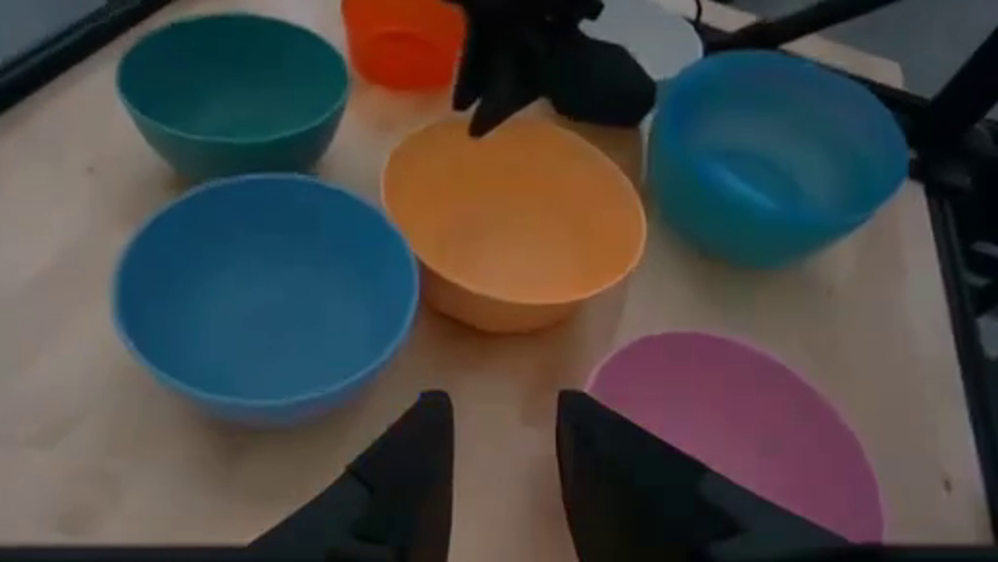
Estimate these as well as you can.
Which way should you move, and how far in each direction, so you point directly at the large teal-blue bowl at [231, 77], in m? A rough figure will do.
Left by 0.18 m, up by 0.06 m
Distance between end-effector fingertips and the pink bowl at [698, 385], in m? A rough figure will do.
About 0.27 m
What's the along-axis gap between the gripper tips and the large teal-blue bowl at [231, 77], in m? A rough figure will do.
About 0.41 m
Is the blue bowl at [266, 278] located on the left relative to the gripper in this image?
Yes
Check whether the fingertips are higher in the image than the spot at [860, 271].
No
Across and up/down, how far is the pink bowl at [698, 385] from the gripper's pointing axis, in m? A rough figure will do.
Right by 0.13 m, down by 0.10 m
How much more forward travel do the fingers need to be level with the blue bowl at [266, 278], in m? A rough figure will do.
About 0.26 m
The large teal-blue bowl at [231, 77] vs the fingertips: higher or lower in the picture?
Higher
